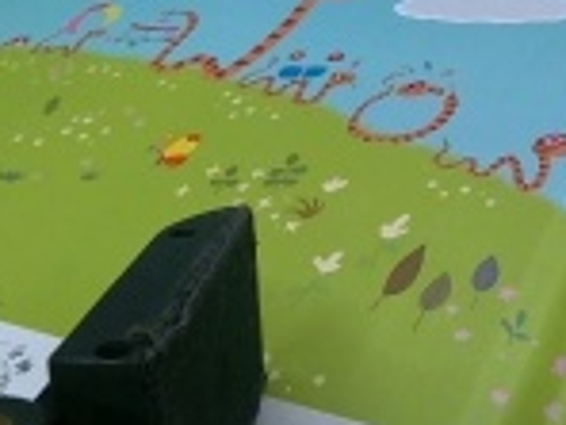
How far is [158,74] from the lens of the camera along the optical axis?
0.181 metres

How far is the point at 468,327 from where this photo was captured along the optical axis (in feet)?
0.342

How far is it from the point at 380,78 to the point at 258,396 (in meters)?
0.082

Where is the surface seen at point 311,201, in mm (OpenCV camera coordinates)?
(5, -2, 131)

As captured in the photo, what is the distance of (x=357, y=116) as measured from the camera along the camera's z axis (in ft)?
0.485

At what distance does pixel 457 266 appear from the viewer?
11.3 cm

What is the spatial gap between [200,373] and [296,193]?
0.060m

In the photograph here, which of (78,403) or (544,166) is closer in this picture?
(78,403)

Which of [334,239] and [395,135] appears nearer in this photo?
[334,239]

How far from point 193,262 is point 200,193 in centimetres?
5.6

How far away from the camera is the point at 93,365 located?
2.60 inches

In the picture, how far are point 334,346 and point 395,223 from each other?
1.25 inches

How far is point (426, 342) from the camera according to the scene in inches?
4.12

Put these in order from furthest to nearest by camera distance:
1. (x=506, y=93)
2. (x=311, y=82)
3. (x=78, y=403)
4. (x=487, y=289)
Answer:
(x=311, y=82) > (x=506, y=93) > (x=487, y=289) > (x=78, y=403)

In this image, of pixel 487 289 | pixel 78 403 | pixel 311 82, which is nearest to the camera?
pixel 78 403

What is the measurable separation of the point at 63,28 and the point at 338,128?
0.309ft

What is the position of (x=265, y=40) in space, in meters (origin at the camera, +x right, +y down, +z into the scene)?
(-0.003, -0.036, 0.180)

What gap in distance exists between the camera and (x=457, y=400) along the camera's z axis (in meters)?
0.097

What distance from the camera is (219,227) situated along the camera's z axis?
0.291 feet

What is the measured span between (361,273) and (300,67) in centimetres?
6.7

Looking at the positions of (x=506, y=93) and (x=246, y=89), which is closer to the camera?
(x=506, y=93)

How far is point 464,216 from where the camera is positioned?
4.73 inches

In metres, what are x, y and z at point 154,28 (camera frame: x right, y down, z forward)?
(-0.028, -0.042, 0.199)
